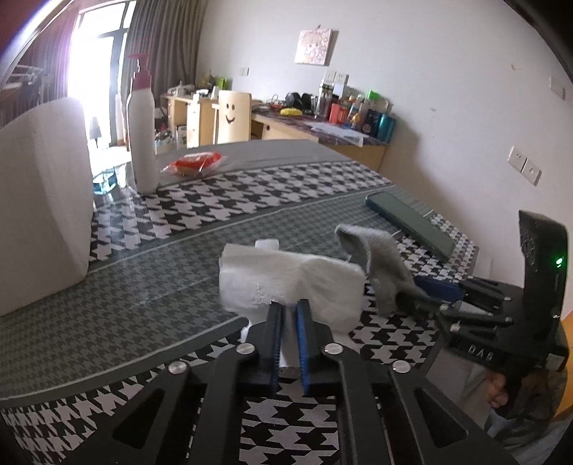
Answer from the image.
- Which is the more faraway one, pixel <276, 214> or pixel <277, 308>?
- Pixel <276, 214> is farther.
- Which is the more faraway one, pixel <269, 162> or pixel <400, 251>?
- Pixel <269, 162> is farther.
- Which is the more faraway one, pixel <164, 121> or pixel <405, 337>?
- Pixel <164, 121> is farther.
- How far is pixel <206, 246> from where the picture was taken in mm? A rough figure will do.
- Close to 205 millimeters.
- distance pixel <400, 251> and pixel <206, 246>
(Unit: mm) A rough figure will do.
- About 230 millimeters apart.
- how far away is pixel <164, 121> from pixel <277, 308>
(Unit: mm) A rough figure will do.
- About 3127 millimeters, straight-line.
